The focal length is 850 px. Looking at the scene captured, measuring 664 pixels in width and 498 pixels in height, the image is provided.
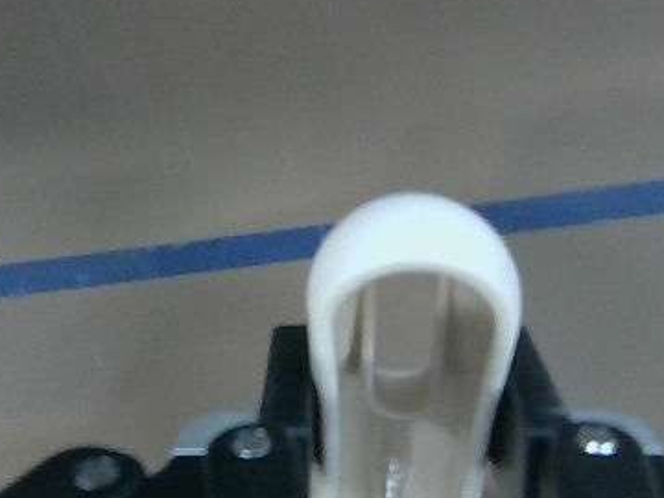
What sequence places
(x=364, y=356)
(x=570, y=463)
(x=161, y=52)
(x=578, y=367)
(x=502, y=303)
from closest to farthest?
1. (x=570, y=463)
2. (x=502, y=303)
3. (x=364, y=356)
4. (x=161, y=52)
5. (x=578, y=367)

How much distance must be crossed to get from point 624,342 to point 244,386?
0.108 m

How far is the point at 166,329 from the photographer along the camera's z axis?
24.0 centimetres

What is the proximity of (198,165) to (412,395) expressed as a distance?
0.087 meters

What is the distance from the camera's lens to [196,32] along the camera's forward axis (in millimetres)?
198

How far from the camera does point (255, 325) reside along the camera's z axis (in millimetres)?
240

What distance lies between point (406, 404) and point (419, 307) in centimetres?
7.8

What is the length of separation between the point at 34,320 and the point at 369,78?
0.115m

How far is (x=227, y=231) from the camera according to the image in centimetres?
22.5

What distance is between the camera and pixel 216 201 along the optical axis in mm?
220

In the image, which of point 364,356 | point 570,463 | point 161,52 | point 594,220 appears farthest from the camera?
point 594,220

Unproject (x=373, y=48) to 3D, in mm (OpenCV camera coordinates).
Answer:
(10, -48, 202)

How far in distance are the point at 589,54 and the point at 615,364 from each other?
9.2 cm

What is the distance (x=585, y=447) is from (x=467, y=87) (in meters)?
0.119

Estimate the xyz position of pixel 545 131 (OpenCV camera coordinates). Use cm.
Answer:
(5.4, -3.0, 21.3)

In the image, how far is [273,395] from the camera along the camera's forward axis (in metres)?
0.130

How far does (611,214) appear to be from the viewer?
22.4cm

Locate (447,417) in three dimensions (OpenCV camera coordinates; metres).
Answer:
(0.021, 0.030, 0.158)

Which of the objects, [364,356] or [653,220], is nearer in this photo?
[364,356]

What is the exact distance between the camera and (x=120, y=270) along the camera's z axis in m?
0.232

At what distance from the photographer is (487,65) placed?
0.671 ft

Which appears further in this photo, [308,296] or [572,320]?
[572,320]
